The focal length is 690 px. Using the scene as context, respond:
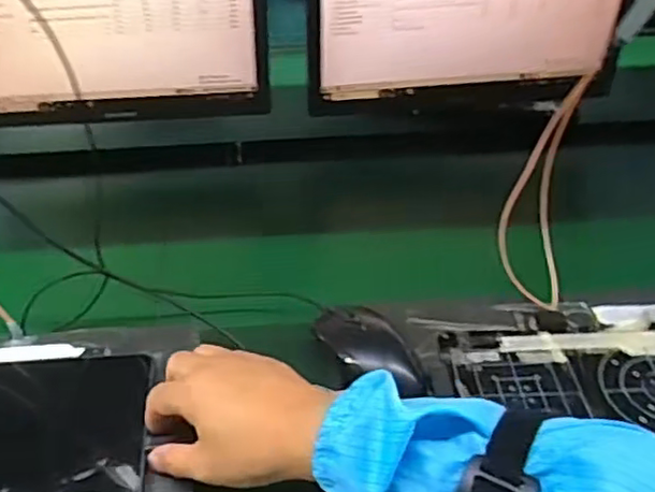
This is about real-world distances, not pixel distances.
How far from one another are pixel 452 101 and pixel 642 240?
263 millimetres

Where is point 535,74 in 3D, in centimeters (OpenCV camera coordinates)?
(24.0, -20.0, 83.5)

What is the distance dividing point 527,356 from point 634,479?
0.25 metres

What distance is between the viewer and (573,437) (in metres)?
0.35

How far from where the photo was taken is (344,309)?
56.0 centimetres

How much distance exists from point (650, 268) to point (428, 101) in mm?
310

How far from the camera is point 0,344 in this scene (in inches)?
22.40

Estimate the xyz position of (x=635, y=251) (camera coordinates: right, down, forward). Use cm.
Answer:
(29.3, 0.5, 69.7)

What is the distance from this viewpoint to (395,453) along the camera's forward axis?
0.36m

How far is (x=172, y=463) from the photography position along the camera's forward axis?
0.45 meters

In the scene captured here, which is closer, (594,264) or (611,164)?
(594,264)

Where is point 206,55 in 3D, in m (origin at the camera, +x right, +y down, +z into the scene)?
(-0.139, -0.218, 0.780)

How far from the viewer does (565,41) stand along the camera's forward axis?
821mm

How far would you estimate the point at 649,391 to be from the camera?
0.54 metres

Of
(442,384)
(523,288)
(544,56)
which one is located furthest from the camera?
(544,56)

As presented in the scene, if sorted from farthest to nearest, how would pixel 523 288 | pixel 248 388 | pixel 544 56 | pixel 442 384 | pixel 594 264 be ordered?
pixel 544 56, pixel 594 264, pixel 523 288, pixel 442 384, pixel 248 388

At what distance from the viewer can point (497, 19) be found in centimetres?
79.5

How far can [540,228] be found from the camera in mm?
627

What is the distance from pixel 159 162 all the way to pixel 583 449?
0.75 meters

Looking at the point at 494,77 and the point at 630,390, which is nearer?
the point at 630,390

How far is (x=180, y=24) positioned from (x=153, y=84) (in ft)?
0.27

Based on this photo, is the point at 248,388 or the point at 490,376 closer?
the point at 248,388

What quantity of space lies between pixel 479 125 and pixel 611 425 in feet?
1.69
